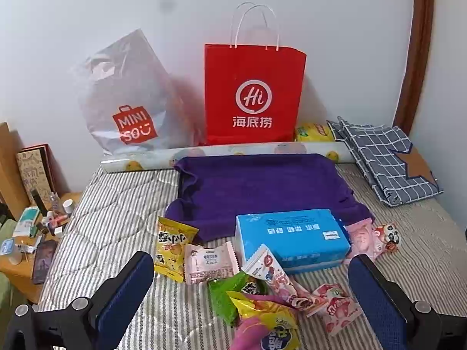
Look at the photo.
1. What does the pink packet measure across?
1.7 inches.
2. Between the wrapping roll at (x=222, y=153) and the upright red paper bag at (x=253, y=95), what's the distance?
6.1 inches.
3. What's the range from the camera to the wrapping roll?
20.9 inches.
